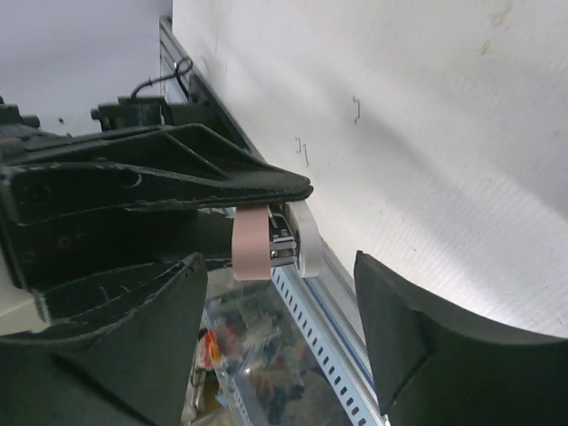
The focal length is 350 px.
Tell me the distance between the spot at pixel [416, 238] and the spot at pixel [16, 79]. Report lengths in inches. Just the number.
29.2
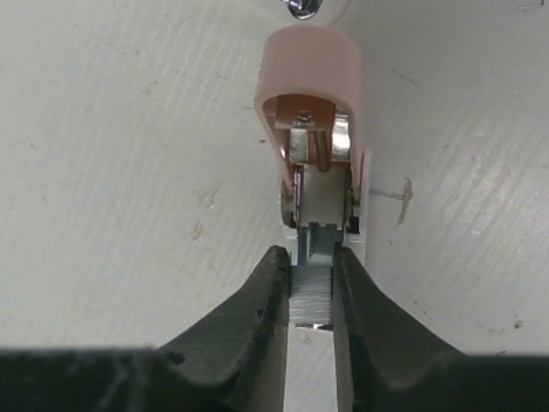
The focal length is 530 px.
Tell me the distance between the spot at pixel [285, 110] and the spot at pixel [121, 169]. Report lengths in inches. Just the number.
3.8
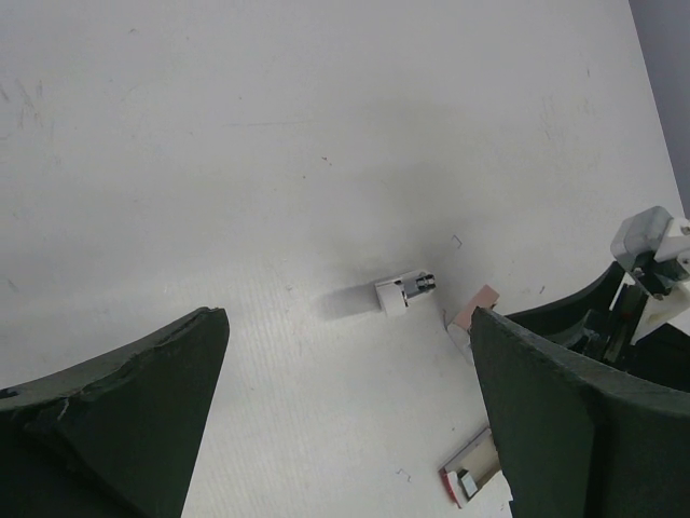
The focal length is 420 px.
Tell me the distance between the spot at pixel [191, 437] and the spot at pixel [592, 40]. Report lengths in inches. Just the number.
28.8
